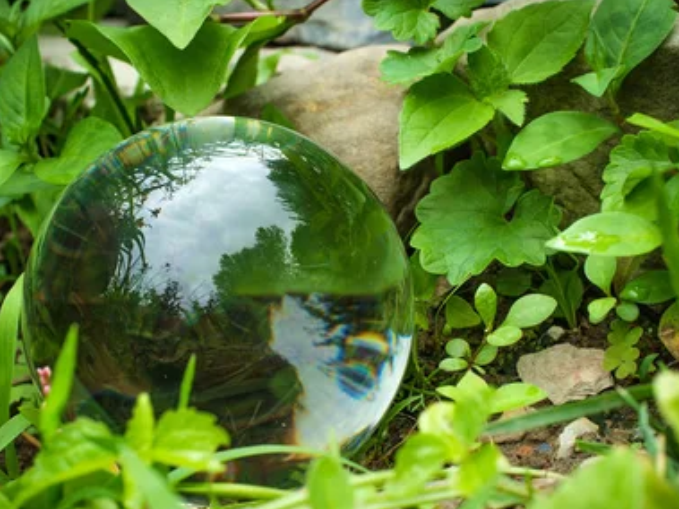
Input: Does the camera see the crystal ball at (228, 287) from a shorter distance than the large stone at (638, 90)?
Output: yes
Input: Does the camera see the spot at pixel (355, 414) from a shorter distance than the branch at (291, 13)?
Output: yes
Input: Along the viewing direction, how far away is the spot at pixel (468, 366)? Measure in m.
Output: Somewhere near 0.299 m.
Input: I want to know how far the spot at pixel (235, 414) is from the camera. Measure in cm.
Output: Around 25.9 cm.
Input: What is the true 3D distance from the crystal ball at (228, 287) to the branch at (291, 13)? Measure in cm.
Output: approx 10.8 cm
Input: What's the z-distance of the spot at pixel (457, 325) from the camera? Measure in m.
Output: About 0.304 m from the camera.
